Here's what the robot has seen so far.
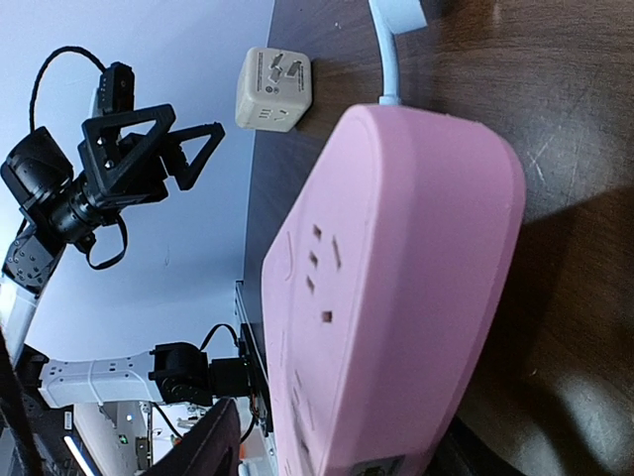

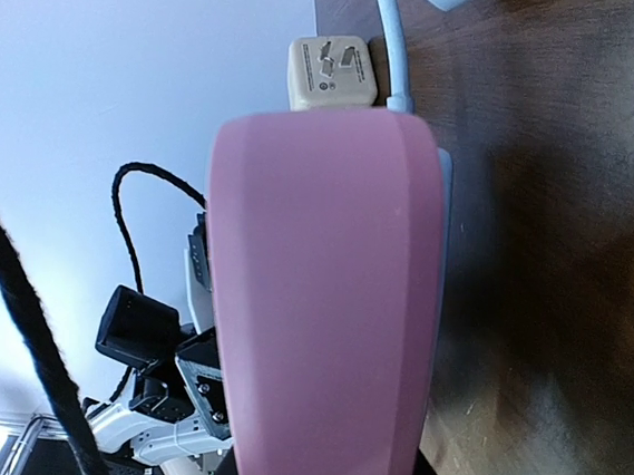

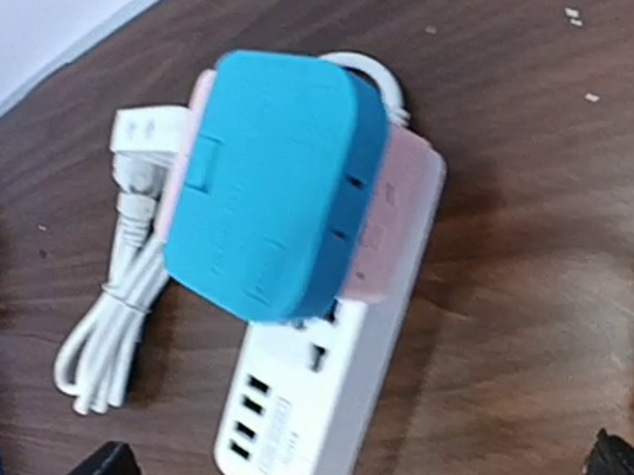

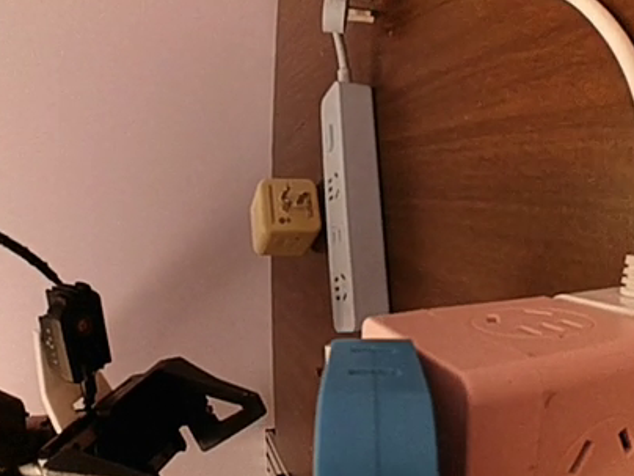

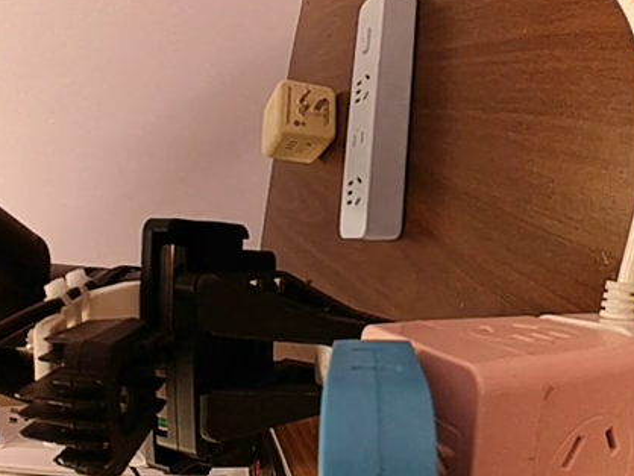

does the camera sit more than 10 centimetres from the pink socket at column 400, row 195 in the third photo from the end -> yes
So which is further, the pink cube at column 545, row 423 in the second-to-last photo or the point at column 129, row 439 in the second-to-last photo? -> Of the pink cube at column 545, row 423 in the second-to-last photo and the point at column 129, row 439 in the second-to-last photo, the more remote from the camera is the point at column 129, row 439 in the second-to-last photo.
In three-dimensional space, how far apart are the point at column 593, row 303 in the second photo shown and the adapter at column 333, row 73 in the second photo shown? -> As the crow flies, the point at column 593, row 303 in the second photo shown to the adapter at column 333, row 73 in the second photo shown is 21 centimetres.
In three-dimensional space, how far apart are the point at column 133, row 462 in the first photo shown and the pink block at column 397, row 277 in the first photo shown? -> The actual distance between the point at column 133, row 462 in the first photo shown and the pink block at column 397, row 277 in the first photo shown is close to 688 centimetres.
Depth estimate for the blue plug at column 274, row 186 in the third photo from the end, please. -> The depth of the blue plug at column 274, row 186 in the third photo from the end is 13 centimetres.
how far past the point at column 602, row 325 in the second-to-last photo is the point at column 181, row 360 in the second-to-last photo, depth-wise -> The depth of the point at column 181, row 360 in the second-to-last photo minus the depth of the point at column 602, row 325 in the second-to-last photo comes out to 23 centimetres.
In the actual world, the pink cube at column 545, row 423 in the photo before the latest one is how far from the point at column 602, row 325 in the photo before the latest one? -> The direct distance between the pink cube at column 545, row 423 in the photo before the latest one and the point at column 602, row 325 in the photo before the latest one works out to 3 centimetres.
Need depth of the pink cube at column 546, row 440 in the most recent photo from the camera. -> The pink cube at column 546, row 440 in the most recent photo lies at roughly 10 centimetres from the camera.
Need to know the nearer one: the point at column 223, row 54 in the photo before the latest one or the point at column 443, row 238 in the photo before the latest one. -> Measured from the camera, the closer of the point at column 223, row 54 in the photo before the latest one and the point at column 443, row 238 in the photo before the latest one is the point at column 443, row 238 in the photo before the latest one.
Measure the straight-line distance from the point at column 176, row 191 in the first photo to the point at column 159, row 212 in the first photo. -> Straight-line distance, the point at column 176, row 191 in the first photo to the point at column 159, row 212 in the first photo: 5 centimetres.
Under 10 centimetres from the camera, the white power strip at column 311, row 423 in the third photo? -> no
